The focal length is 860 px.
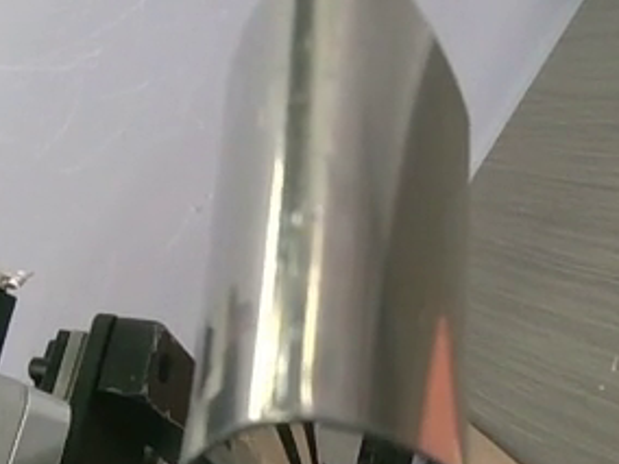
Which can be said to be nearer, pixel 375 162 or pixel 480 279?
pixel 375 162

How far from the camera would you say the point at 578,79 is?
72.4 cm

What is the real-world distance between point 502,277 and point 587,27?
25.5cm

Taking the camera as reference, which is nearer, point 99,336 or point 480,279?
point 99,336

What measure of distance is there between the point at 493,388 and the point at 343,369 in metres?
0.525

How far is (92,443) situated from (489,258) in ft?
1.690

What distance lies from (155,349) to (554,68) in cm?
62.6

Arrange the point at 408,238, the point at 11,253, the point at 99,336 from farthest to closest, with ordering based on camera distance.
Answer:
the point at 11,253, the point at 99,336, the point at 408,238

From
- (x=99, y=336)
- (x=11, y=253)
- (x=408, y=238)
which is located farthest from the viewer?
(x=11, y=253)

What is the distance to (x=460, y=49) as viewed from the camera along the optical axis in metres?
0.811

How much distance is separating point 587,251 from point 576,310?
4.9cm

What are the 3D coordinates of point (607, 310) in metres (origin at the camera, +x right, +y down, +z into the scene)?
(0.199, 0.052, 0.557)

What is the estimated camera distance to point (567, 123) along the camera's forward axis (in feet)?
2.304

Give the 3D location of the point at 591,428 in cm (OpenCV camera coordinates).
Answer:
(17.6, 12.2, 51.2)

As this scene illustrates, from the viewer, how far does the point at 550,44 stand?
80.2 cm

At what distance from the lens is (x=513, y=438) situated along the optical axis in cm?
55.3

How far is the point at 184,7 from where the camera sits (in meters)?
0.691

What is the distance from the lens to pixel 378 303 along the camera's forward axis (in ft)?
0.318

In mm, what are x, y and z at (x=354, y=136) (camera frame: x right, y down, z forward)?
(6, -11, 107)

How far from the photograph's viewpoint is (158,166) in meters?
0.700

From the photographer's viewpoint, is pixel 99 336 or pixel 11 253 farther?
pixel 11 253

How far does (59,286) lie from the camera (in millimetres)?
679

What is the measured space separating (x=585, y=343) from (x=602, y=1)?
352 millimetres
